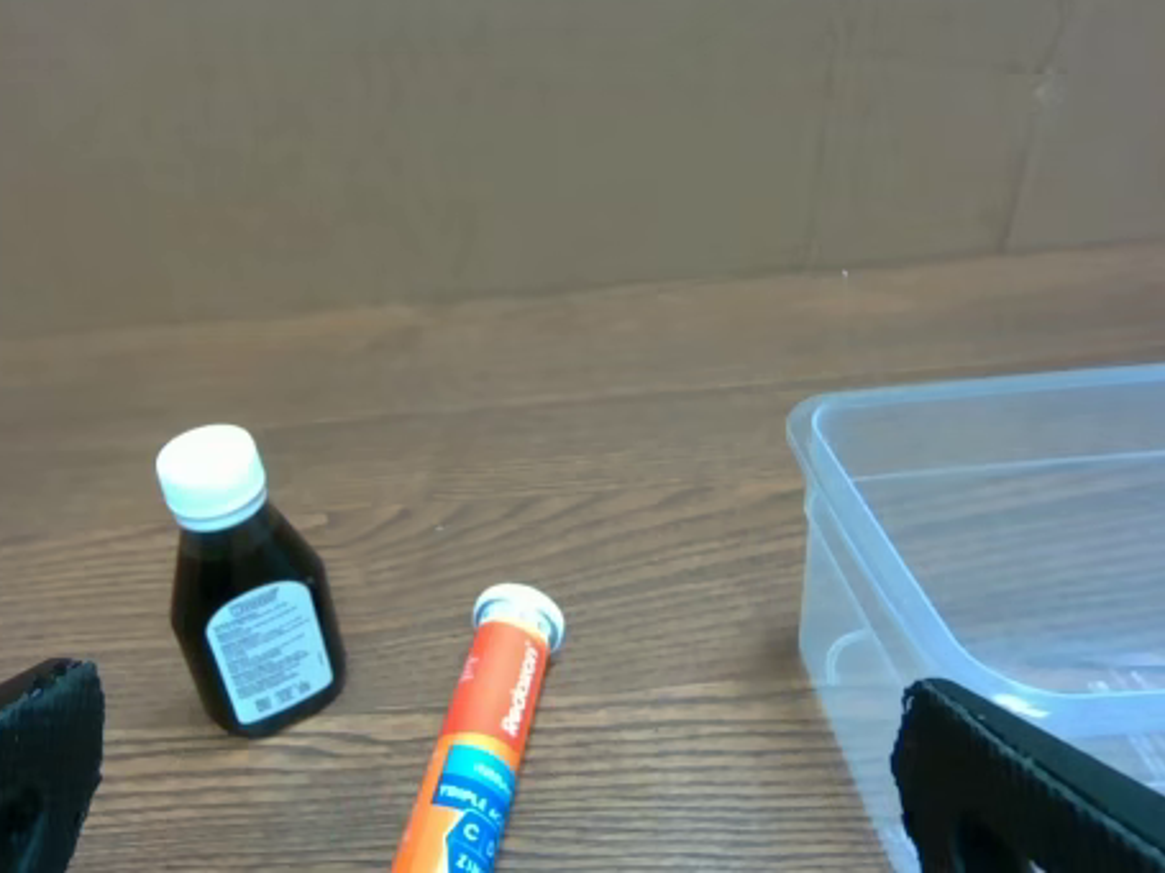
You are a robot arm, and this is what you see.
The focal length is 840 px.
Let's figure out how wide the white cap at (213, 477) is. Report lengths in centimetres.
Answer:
About 2.9 cm across.
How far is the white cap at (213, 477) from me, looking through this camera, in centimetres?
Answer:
I'd estimate 25.2 cm.
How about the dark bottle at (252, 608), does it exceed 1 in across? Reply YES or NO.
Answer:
YES.
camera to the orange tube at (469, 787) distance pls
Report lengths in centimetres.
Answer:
Close to 24.0 cm.
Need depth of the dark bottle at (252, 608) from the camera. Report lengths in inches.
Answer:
I'd estimate 10.5 in.
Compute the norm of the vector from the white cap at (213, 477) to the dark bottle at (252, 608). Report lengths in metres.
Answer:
Straight line: 0.046 m.
